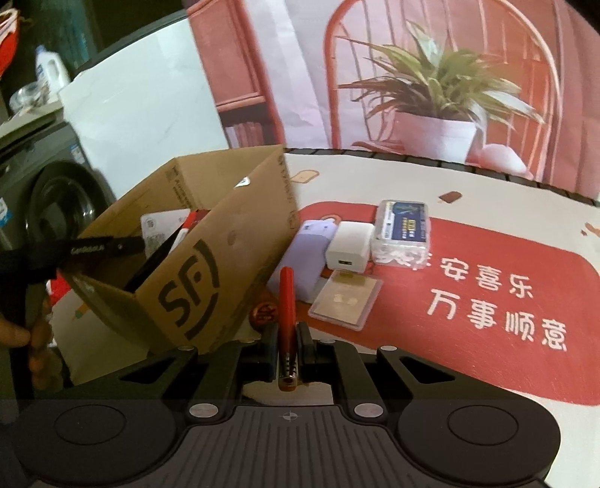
Q: Which is nearer to the camera, would you say: the table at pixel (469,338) or the white charger?
(A) the white charger
(B) the table
A: B
Q: Tell me if the white charger would slide into a 2 inches opening without touching the sides.
(A) Yes
(B) No
A: A
Q: Checking: how far is the table from the white charger at pixel (347,250)?
(A) 5.0 inches
(B) 2.6 inches
A: A
